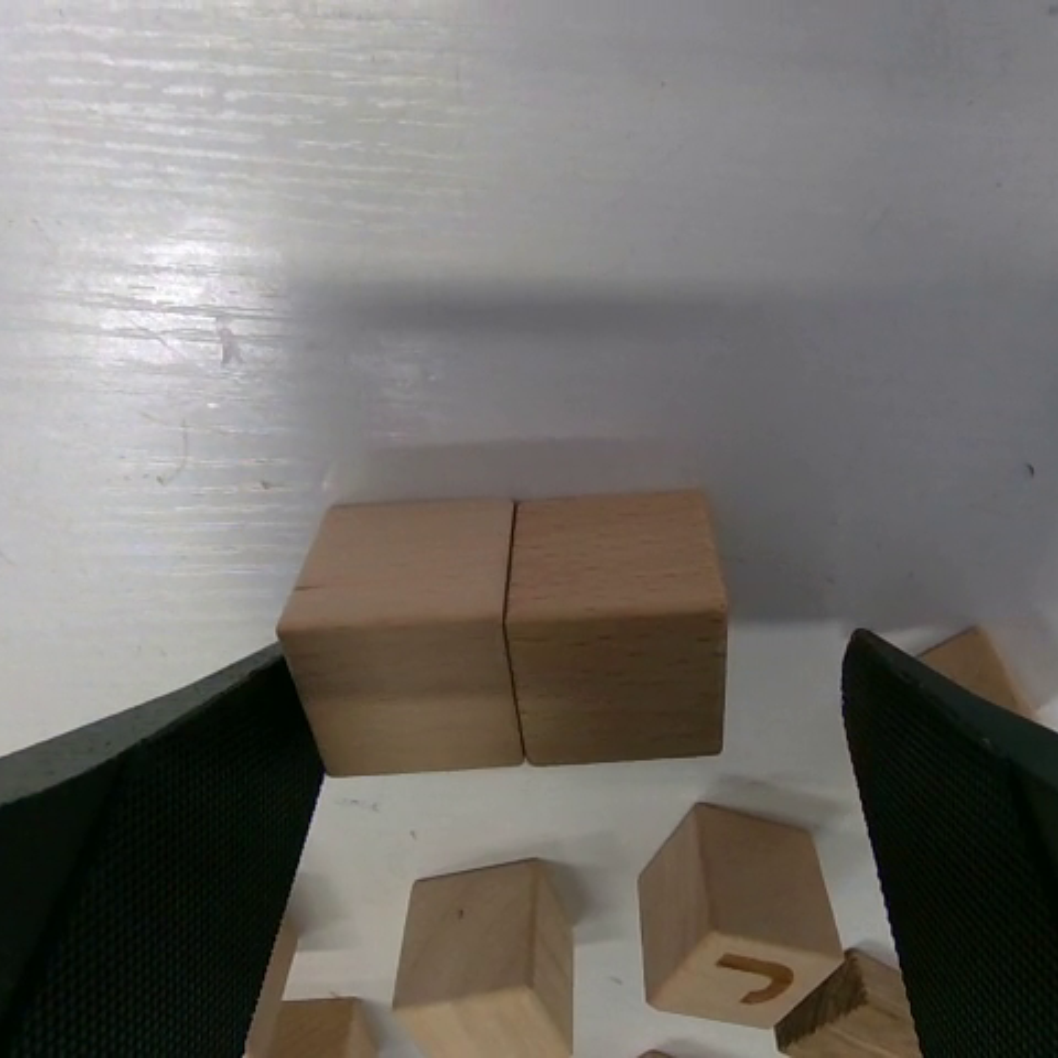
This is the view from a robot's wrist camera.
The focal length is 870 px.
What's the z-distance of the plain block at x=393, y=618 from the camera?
~11.3 centimeters.
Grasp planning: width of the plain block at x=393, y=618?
~2.9 centimeters.
